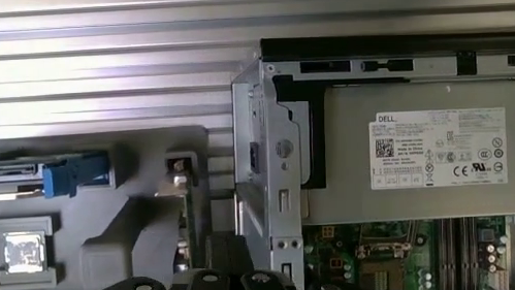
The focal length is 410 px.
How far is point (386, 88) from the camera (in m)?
0.225
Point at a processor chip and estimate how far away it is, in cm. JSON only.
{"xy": [24, 247], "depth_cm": 36.0}
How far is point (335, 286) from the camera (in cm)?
11.2
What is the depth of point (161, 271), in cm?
37.2
